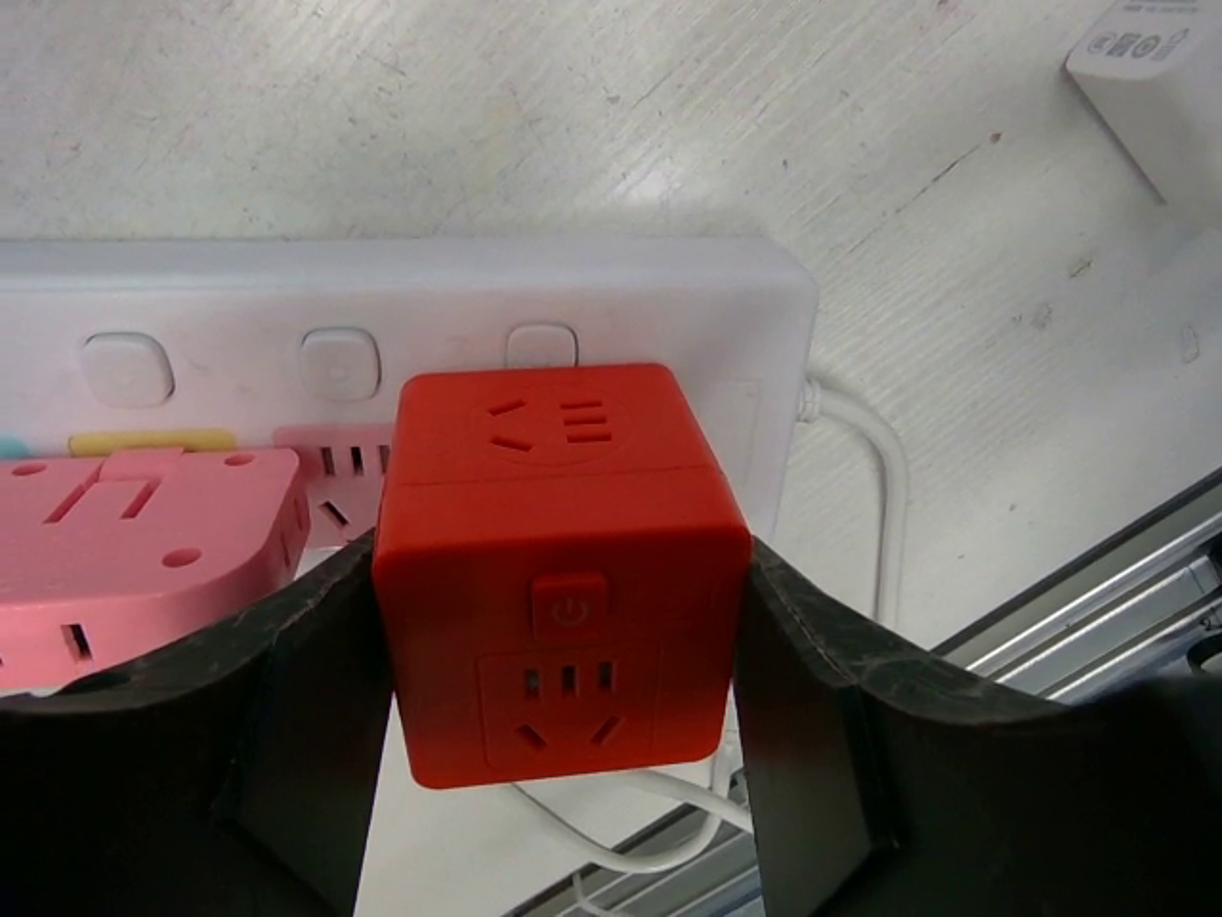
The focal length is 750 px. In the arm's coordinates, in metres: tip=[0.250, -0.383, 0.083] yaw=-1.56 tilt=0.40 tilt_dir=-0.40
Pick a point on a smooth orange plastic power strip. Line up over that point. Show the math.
Smooth orange plastic power strip: at (562, 558)
Going straight down, the gripper lands at: (569, 550)
Gap right in the picture ≈ -0.005 m
Gap up in the picture ≈ 0.020 m
Picture right, in the arm's axes = (cos(yaw), sin(yaw)) = (cos(-1.56), sin(-1.56)) = (0.011, -1.000)
Picture up, in the arm's axes = (-sin(yaw), cos(yaw)) = (1.000, 0.011)
Move = gap right · picture right + gap up · picture up = -0.005 · (0.011, -1.000) + 0.020 · (1.000, 0.011) = (0.020, 0.005) m
New position = tip + move = (0.250, -0.383) + (0.020, 0.005) = (0.270, -0.378) m
Length of the move = √(0.020² + 0.005²) = 0.021 m
Lined up before moving (within 0.02 m)? 0.021 ≥ 0.02, so no
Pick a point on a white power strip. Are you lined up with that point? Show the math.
White power strip: at (214, 342)
Going straight down, the gripper lands at: (569, 550)
Gap right in the picture ≈ -0.068 m
Gap up in the picture ≈ 0.037 m
Picture right, in the arm's axes = (cos(yaw), sin(yaw)) = (cos(-1.56), sin(-1.56)) = (0.011, -1.000)
Picture up, in the arm's axes = (-sin(yaw), cos(yaw)) = (1.000, 0.011)
Move = gap right · picture right + gap up · picture up = -0.068 · (0.011, -1.000) + 0.037 · (1.000, 0.011) = (0.036, 0.068) m
New position = tip + move = (0.250, -0.383) + (0.036, 0.068) = (0.286, -0.315) m
Length of the move = √(0.036² + 0.068²) = 0.077 m
Lined up (within 0.02 m)? 0.077 ≥ 0.02, so no
